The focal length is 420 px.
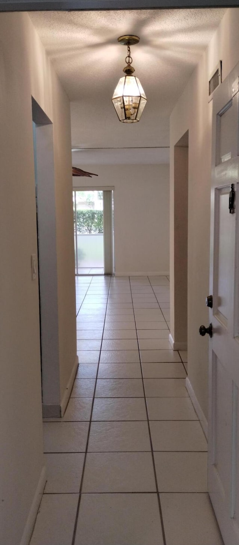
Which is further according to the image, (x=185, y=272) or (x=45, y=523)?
(x=185, y=272)

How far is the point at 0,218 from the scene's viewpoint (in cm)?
150

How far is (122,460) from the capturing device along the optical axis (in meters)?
2.43

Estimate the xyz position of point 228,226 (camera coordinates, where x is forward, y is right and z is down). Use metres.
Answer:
(1.68, 0.44, -0.18)

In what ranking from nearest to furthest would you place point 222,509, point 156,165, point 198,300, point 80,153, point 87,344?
point 222,509 → point 198,300 → point 87,344 → point 80,153 → point 156,165

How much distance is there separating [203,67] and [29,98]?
1219mm

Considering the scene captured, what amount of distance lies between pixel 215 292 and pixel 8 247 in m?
0.93

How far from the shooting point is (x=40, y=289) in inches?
114

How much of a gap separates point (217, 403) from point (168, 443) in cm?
83

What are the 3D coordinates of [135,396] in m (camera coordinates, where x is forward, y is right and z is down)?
(3.28, 0.13, 0.97)

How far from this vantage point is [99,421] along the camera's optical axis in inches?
113

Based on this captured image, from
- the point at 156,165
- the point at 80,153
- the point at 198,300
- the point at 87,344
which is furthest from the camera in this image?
the point at 156,165

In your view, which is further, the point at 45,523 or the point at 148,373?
the point at 148,373

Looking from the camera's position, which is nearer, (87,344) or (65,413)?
(65,413)

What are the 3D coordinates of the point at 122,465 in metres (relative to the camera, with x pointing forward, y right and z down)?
(2.38, 0.02, 1.09)

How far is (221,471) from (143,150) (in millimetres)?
5807

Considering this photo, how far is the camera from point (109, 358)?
4140 millimetres

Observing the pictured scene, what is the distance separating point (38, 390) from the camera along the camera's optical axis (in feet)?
7.11

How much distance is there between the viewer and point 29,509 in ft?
6.19

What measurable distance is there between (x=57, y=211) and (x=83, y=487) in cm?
174

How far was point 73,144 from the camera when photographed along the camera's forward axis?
19.9 ft

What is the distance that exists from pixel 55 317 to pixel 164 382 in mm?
1213

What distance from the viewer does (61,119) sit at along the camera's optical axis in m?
3.15
